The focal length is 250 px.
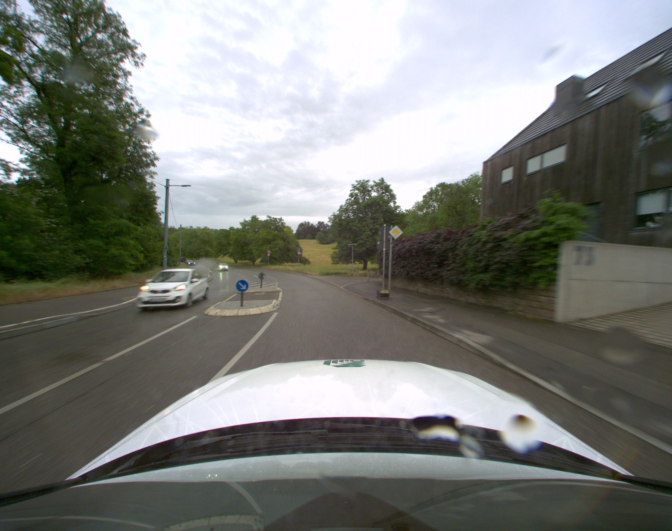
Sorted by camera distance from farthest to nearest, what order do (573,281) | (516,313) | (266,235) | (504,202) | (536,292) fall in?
1. (266,235)
2. (504,202)
3. (516,313)
4. (536,292)
5. (573,281)

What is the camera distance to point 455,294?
939 cm

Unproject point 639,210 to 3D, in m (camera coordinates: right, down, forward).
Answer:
(10.64, -1.88, 8.96)

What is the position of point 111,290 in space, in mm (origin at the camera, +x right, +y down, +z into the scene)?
(-12273, 1400, 13460)

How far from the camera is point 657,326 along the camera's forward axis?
487 cm

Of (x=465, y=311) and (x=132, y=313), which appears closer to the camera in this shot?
(x=465, y=311)

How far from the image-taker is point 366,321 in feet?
21.9

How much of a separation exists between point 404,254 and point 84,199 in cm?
2521

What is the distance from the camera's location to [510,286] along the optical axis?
6.81m

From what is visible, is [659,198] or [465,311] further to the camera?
[659,198]

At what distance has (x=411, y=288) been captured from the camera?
506 inches

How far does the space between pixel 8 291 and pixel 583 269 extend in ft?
57.0

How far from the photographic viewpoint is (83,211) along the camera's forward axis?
1924 cm

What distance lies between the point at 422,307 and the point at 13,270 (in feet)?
59.9

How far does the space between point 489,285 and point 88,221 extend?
28.1m

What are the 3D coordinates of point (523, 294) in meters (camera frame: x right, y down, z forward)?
(4.86, 0.80, 6.68)

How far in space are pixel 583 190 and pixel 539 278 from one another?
7.62 m

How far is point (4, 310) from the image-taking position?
7.68 m

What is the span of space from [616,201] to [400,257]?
886 centimetres

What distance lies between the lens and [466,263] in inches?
324

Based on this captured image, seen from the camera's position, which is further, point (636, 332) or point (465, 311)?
point (465, 311)

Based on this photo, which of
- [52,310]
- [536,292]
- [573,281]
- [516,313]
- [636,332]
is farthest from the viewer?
[52,310]

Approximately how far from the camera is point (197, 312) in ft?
27.6
